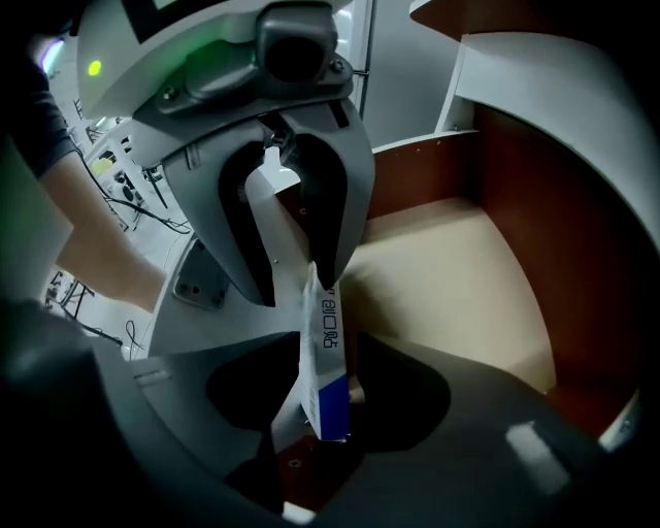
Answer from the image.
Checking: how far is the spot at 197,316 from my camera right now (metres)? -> 0.076 metres
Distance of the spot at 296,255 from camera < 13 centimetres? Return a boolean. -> false
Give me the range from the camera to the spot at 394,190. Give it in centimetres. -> 19.8 centimetres
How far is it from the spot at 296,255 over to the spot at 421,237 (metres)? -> 0.174 metres
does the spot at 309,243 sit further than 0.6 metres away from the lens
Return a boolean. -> false
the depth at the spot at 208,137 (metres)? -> 0.063 metres
